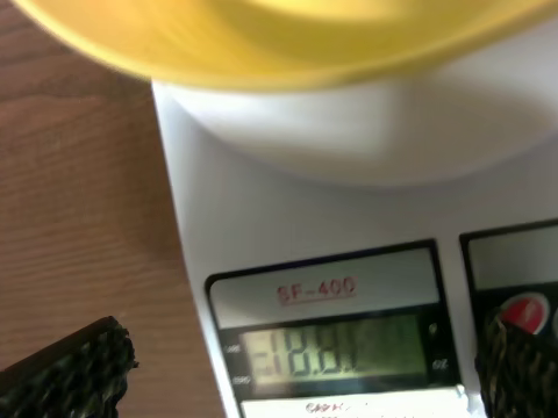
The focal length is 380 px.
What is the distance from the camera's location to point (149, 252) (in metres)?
0.147

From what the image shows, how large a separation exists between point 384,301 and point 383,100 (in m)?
0.053

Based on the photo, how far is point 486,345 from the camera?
0.093m

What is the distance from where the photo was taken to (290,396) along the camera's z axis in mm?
113

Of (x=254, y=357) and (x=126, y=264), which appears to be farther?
(x=126, y=264)

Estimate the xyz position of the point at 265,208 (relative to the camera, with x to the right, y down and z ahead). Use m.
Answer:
(-0.004, 0.000, 0.107)

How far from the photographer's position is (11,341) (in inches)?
6.80

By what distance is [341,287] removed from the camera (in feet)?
0.337

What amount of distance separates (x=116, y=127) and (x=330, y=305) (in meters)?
0.107

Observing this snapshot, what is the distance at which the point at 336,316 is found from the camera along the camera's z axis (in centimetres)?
10.4

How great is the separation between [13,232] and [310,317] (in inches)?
5.52

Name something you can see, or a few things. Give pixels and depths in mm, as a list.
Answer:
- display (336, 347): 106 mm

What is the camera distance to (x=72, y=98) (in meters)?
0.157

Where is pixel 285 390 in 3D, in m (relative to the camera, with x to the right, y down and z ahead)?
(0.002, 0.055, 0.113)

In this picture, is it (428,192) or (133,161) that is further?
(133,161)

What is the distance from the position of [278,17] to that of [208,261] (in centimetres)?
6.9

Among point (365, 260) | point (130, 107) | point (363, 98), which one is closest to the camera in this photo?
point (363, 98)

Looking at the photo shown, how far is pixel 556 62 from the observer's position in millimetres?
70
